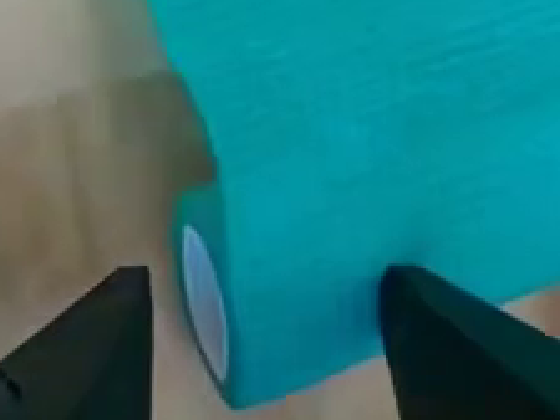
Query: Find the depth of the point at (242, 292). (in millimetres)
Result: 104 millimetres
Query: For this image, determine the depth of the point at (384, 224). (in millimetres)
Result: 110 millimetres
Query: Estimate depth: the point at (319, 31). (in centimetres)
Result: 10.4 centimetres
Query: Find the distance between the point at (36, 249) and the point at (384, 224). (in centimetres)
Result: 4.9 centimetres
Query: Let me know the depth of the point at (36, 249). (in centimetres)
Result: 11.2 centimetres
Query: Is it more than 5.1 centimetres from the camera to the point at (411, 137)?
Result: yep
